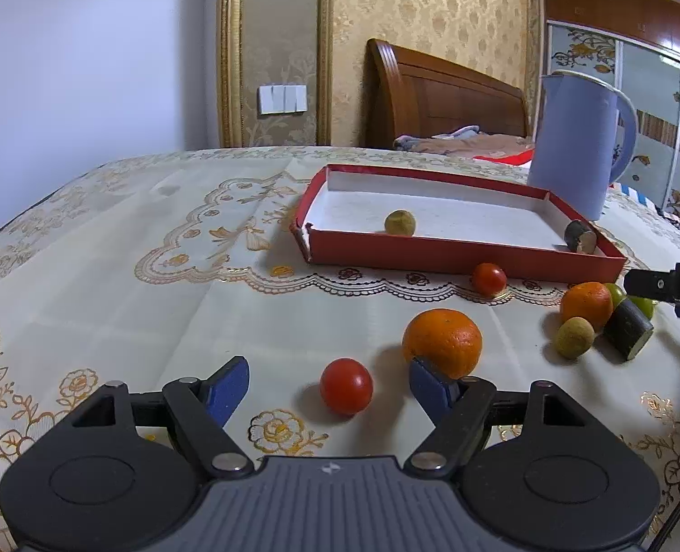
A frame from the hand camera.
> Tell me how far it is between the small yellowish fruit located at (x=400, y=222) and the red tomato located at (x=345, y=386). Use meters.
0.189
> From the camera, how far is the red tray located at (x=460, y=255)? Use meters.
0.255
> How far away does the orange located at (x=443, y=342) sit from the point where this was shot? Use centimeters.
16.2
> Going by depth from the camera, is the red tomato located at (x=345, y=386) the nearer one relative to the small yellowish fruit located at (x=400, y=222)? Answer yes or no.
yes
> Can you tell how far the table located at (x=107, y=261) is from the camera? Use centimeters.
26.8
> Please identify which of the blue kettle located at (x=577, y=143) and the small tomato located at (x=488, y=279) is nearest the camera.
small tomato
